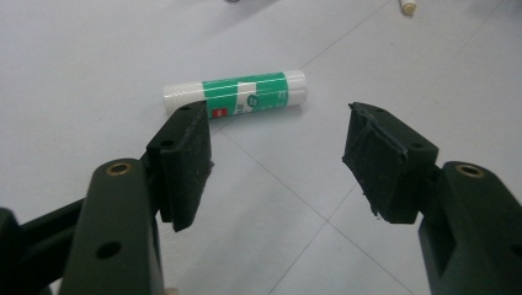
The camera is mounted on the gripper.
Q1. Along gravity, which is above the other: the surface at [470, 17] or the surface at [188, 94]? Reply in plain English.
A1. The surface at [188, 94] is higher.

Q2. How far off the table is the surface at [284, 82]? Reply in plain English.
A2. It's 2.3 cm up.

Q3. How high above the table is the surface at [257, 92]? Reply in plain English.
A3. It's 2.1 cm up.

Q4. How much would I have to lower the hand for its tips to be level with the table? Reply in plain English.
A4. The drop is 6.4 cm.

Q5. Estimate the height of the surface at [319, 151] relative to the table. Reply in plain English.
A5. It's 0.0 cm up.

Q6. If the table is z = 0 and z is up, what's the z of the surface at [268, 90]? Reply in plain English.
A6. It's 2.1 cm up.

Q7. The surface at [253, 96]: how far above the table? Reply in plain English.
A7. It's 1.9 cm up.

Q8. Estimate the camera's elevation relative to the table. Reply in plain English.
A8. It's 15.2 cm up.

